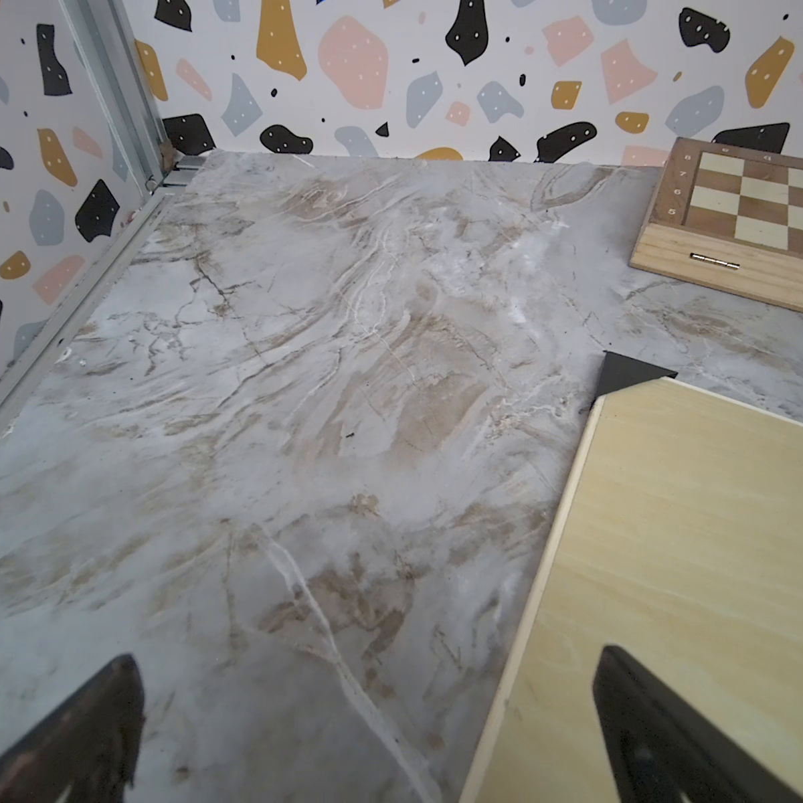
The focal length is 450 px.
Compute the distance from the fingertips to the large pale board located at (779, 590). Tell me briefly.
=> approx 16.6 centimeters
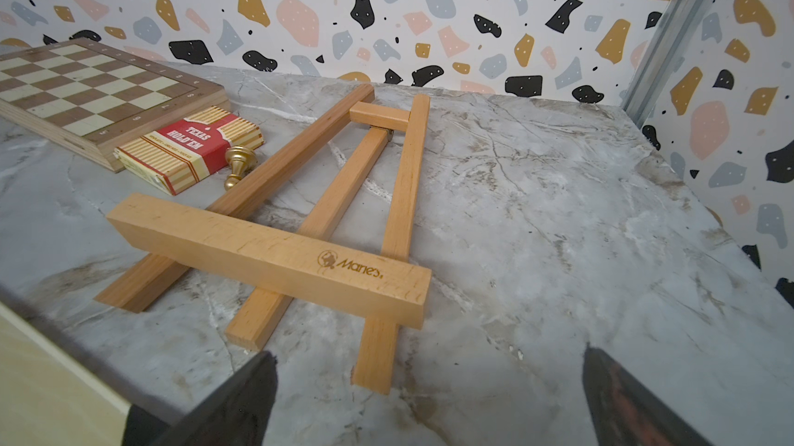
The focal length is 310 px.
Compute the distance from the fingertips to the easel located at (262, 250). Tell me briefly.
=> approx 12.0 centimeters
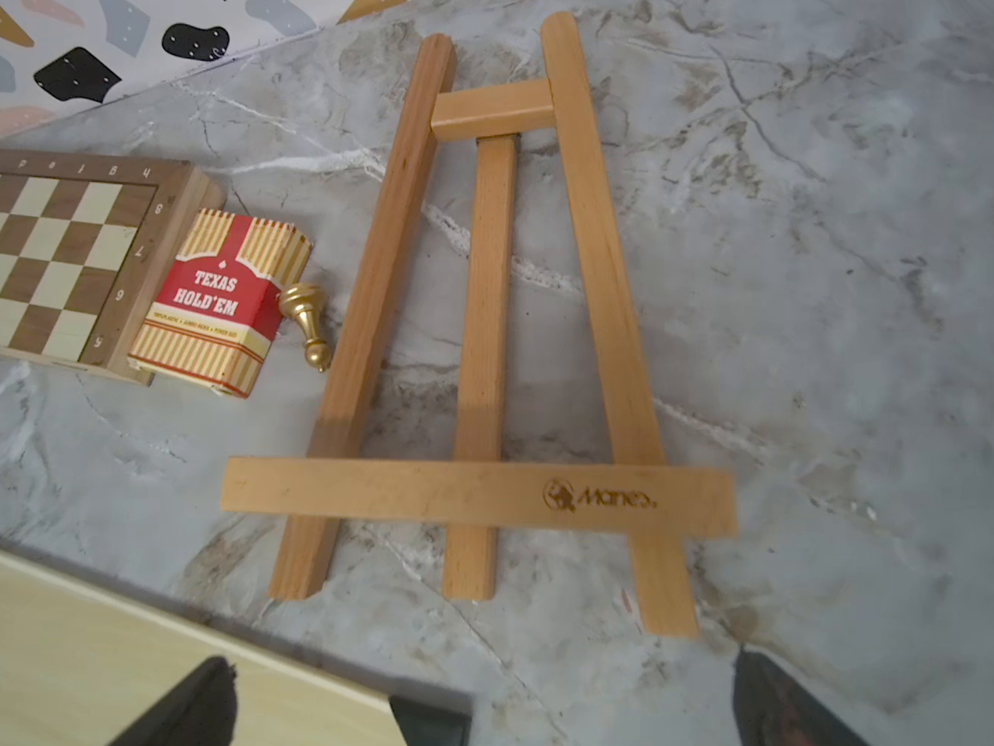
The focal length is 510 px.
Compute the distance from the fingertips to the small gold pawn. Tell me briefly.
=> approx 20.7 centimeters
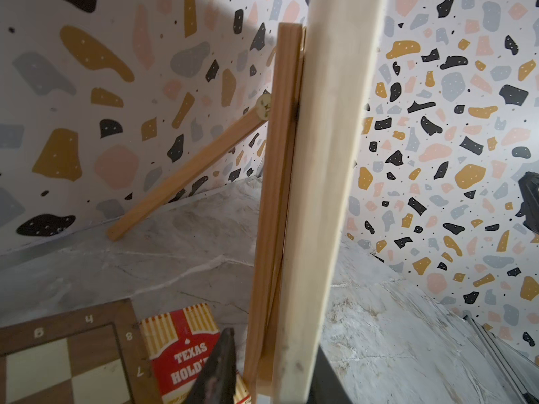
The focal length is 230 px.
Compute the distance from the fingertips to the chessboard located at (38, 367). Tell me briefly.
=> approx 14.3 centimeters
